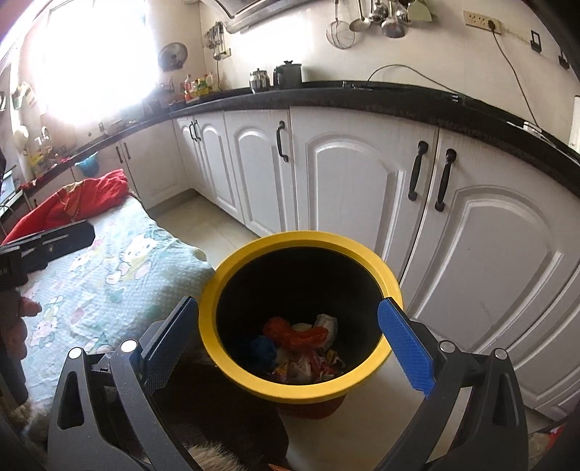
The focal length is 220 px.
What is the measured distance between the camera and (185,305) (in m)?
0.097

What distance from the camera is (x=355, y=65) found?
30.57 inches

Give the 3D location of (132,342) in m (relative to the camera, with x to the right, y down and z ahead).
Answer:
(-0.061, 0.042, 0.065)

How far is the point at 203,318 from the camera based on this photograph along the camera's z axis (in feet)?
0.851

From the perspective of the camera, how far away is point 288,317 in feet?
1.528

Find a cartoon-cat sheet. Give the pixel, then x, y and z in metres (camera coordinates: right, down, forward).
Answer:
(109,279), at (-0.276, 0.064, 0.257)

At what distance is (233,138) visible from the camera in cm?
82.2

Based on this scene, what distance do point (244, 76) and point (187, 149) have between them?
719 millimetres

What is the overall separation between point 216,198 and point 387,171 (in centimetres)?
109.0

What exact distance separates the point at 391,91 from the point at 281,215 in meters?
0.602

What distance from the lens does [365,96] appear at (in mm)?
352

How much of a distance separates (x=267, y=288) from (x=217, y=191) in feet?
3.261

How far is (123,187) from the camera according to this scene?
48.7 cm

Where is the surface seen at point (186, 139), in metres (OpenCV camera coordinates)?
(-0.674, -0.651, 1.256)

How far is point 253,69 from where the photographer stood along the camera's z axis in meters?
1.244

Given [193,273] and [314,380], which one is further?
[314,380]

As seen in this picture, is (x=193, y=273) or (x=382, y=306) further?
(x=193, y=273)

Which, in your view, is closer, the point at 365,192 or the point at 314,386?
the point at 314,386
